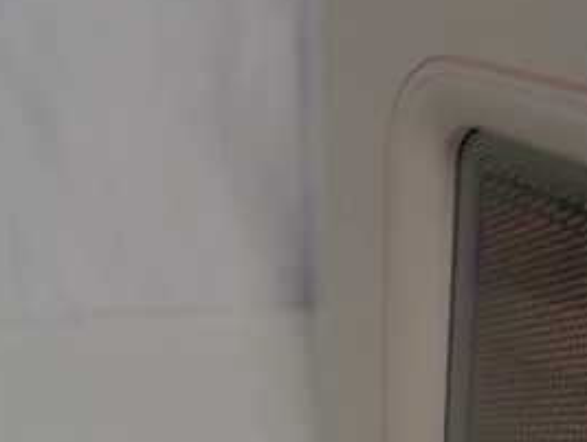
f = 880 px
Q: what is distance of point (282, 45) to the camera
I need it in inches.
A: 20 inches
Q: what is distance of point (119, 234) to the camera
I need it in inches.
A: 22 inches
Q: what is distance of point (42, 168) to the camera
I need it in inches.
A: 21 inches
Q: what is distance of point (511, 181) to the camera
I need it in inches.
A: 8 inches
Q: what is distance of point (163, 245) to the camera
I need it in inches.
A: 22 inches
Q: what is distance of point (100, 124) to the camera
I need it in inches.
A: 21 inches
